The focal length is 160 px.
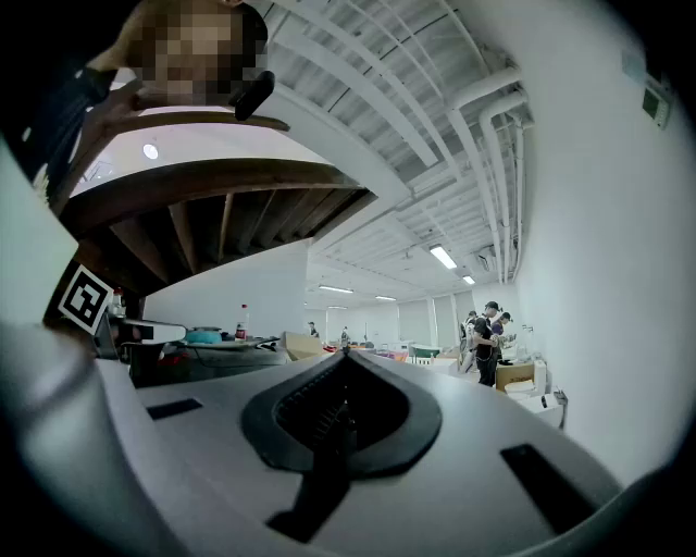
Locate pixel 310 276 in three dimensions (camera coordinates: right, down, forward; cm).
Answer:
(-104.2, 9.4, 443.7)

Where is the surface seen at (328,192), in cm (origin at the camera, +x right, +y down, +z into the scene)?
(-15.9, -66.5, 125.7)

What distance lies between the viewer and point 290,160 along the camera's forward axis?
0.867 metres

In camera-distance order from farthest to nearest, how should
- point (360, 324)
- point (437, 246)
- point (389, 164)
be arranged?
1. point (360, 324)
2. point (437, 246)
3. point (389, 164)

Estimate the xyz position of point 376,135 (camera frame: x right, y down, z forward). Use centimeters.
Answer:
(23.1, -112.3, 109.8)

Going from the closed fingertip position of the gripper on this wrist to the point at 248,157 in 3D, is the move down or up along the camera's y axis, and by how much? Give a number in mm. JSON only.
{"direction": "up", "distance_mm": 663}

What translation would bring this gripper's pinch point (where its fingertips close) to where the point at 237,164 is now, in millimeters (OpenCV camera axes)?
(-539, -589, 526)

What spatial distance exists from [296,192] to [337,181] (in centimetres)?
31.3

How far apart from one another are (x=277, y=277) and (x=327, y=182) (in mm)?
1382

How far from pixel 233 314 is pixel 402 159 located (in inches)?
90.41

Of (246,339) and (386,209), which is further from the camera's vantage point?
(386,209)

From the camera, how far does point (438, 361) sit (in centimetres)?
328.0

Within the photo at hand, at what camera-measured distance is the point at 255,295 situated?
1.731m

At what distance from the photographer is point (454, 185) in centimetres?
115.6

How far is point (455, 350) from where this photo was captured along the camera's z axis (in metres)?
4.310

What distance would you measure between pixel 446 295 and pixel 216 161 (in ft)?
19.345

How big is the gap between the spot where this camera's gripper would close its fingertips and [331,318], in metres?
6.619

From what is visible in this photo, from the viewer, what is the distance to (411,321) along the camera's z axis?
5.357 metres

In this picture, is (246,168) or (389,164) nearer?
(246,168)

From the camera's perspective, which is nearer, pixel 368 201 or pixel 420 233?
pixel 368 201

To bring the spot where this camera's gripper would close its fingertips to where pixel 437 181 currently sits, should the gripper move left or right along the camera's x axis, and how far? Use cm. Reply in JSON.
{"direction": "right", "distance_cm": 81.3}

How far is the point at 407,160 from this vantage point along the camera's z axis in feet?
4.285

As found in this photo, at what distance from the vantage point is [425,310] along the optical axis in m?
5.224

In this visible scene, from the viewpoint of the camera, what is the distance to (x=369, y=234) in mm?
2578

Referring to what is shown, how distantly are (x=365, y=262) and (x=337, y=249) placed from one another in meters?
0.890

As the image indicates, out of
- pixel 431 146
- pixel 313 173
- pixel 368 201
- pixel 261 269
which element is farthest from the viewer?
pixel 261 269

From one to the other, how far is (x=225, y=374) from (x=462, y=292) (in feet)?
19.307
